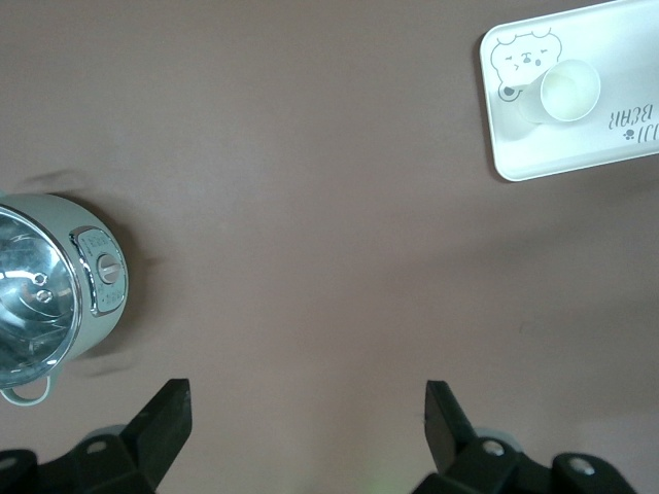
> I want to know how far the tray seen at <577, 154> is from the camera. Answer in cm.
59.4 cm
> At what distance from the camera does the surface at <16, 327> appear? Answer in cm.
56.1 cm
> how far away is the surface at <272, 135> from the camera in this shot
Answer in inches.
23.2 in
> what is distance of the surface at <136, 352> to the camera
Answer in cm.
64.2 cm
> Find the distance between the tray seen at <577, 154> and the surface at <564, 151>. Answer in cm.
2.0 cm
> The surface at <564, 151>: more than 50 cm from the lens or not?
yes
